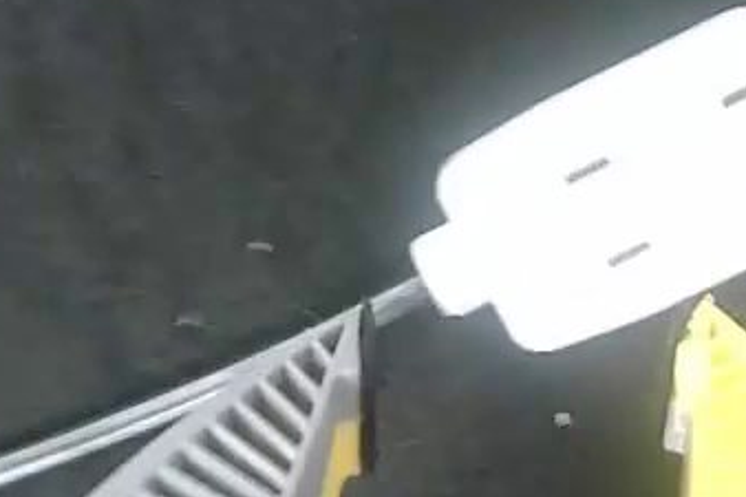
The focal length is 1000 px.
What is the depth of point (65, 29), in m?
0.150
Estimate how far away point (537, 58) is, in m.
0.152
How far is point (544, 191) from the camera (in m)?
0.144
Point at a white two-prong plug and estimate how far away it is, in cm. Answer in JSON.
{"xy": [698, 160], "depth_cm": 14.0}
